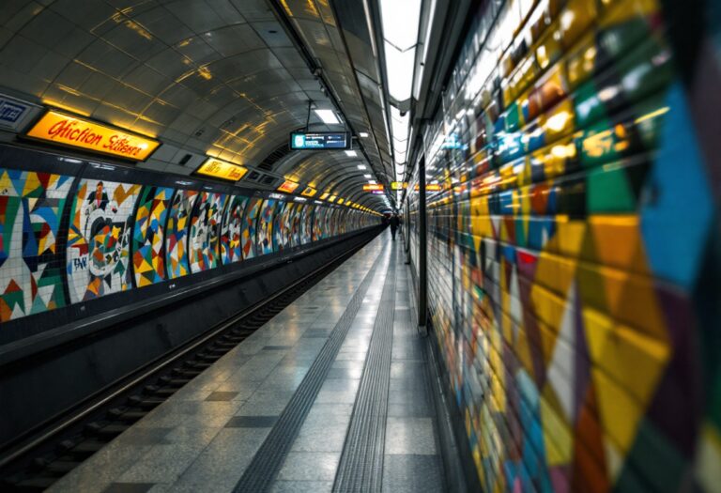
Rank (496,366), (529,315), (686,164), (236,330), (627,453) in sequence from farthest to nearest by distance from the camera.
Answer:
(236,330), (496,366), (529,315), (627,453), (686,164)

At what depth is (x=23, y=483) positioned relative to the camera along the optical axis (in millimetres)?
3852

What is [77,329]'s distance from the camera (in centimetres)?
626

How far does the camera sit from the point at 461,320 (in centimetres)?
319

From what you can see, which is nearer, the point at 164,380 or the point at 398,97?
the point at 398,97

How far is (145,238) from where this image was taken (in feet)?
28.5

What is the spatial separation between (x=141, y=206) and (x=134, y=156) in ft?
4.92

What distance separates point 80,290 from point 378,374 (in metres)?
4.93

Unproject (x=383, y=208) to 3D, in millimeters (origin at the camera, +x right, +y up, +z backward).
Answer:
(3456, 5643, -63656)

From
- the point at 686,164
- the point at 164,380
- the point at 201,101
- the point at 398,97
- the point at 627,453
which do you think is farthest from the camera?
the point at 201,101

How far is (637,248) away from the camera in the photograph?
77 centimetres

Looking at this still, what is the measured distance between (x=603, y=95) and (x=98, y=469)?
4.51m

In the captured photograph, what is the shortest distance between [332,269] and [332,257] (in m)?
7.60

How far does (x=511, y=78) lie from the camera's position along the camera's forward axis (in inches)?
66.3

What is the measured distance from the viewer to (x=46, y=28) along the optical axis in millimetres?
4520

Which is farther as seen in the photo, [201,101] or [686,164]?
[201,101]

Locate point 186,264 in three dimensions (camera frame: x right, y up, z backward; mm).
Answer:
(-4246, -435, -10328)

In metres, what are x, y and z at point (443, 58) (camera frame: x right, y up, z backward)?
(0.68, 1.54, -3.47)

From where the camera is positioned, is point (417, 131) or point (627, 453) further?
point (417, 131)

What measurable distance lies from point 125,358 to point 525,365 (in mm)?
7491

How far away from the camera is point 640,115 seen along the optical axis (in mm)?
766

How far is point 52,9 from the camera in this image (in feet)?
14.3

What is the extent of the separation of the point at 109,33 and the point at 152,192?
3818 millimetres
